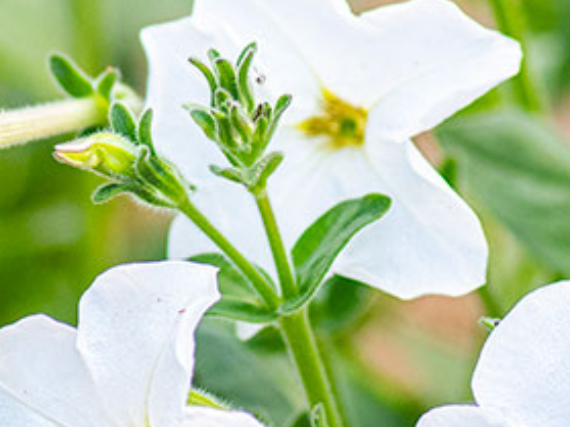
The small green bud cluster @ (240, 119) has a depth from the camera of 0.365m.
In this photo, of the surface at (127, 329) and the surface at (264, 362), the one closer to the camera is the surface at (127, 329).
From where the picture was taken, the surface at (5, 425) is about 0.366m away.
The straight-line distance between the small green bud cluster @ (240, 119) and the surface at (5, 425) is 0.044m.
The distance separating the surface at (358, 103) and the surface at (127, 329) is roughly 0.055m.
In this image, the depth of the surface at (358, 103) is roughly 0.399m.
